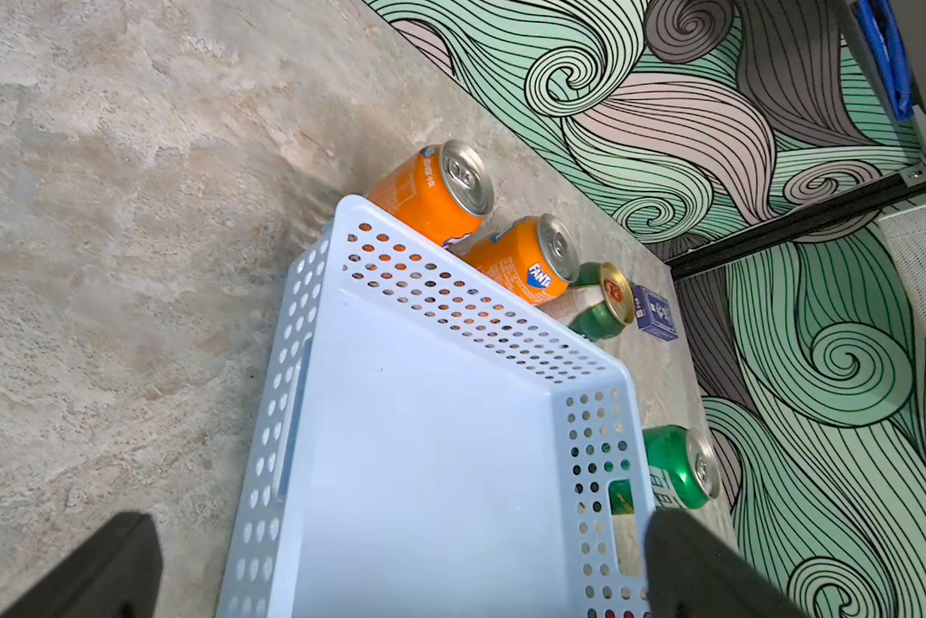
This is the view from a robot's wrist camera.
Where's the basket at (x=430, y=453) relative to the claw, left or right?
right

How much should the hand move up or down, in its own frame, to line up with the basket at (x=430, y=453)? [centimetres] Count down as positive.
21.2

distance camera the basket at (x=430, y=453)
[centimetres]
38.0

